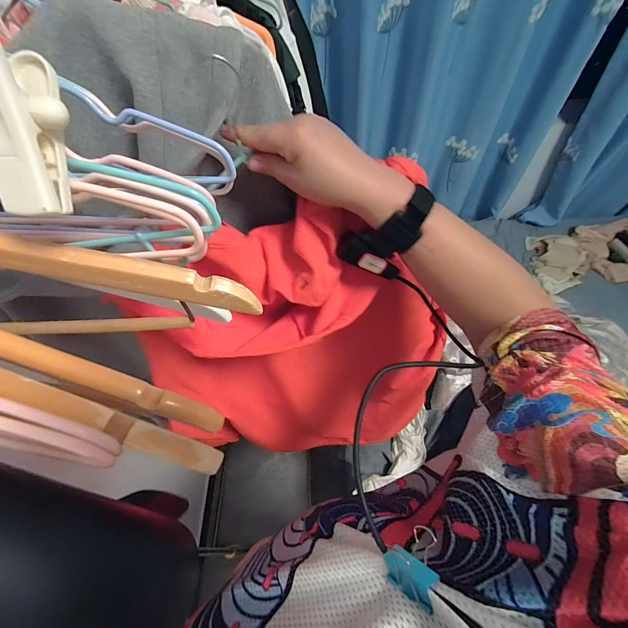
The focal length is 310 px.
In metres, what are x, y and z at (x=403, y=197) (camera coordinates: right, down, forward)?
(0.081, -0.106, 0.284)

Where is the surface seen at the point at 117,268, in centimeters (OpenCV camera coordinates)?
(-10.9, -2.5, 17.3)

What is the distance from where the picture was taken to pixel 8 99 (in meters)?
0.114

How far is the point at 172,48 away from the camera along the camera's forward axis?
263 mm

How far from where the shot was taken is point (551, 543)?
0.183 meters

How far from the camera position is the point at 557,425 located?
8.91 inches

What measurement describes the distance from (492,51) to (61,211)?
4.708ft

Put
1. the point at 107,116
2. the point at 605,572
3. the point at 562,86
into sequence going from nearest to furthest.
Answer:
the point at 605,572 < the point at 107,116 < the point at 562,86

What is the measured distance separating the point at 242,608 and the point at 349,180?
1.200ft

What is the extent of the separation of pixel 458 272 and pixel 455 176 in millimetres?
1439

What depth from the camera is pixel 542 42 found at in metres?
1.085

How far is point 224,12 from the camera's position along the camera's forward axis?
0.334m

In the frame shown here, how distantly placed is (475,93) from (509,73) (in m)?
0.110

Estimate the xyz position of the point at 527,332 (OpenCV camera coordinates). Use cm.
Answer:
(20.1, 1.7, 29.3)

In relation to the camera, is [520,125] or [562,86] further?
[520,125]

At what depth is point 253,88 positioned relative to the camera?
0.964 ft

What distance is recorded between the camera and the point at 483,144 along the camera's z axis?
51.46 inches

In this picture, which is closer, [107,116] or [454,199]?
[107,116]

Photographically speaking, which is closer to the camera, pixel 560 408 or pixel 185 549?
pixel 185 549

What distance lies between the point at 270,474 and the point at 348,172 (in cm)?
146.7

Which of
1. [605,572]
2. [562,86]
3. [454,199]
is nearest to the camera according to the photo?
[605,572]

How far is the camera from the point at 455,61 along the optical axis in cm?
108.4

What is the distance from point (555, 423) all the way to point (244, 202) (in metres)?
0.367
